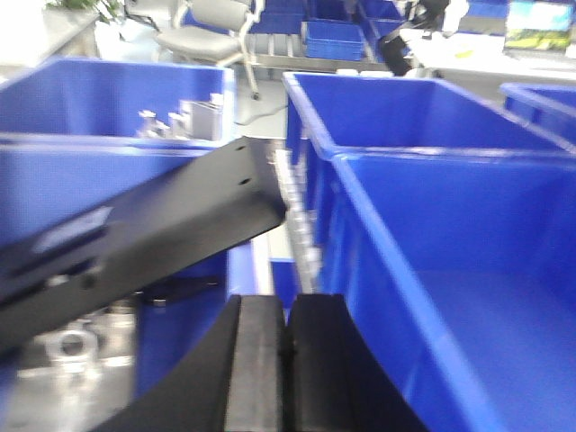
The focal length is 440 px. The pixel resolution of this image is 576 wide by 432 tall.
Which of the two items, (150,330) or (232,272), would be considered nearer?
(232,272)

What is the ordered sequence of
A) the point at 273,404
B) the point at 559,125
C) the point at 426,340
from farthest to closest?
the point at 559,125 > the point at 426,340 > the point at 273,404

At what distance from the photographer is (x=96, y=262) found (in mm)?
345

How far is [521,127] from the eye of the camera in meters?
0.684

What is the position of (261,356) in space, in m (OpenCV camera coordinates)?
(-0.003, 0.033, 0.091)

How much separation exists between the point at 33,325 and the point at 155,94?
0.662 metres

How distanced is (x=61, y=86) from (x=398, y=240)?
698 millimetres

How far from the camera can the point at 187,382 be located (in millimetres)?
79

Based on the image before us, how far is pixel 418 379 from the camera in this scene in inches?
11.31

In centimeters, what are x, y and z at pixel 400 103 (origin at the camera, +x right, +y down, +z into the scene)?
(25.4, -19.2, 92.0)

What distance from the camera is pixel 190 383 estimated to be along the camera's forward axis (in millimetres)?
78

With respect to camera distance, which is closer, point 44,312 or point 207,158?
point 44,312

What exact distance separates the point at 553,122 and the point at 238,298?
845mm

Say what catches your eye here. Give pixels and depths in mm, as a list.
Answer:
- black plate [153,234]: 351 mm
- roller rail [301,229]: 703 mm
- blue bin [441,244]: 584 mm

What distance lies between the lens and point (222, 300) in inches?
19.65

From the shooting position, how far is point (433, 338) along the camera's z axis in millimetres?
264

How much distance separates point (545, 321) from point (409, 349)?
1.080ft

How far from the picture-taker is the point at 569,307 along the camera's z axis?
549 mm
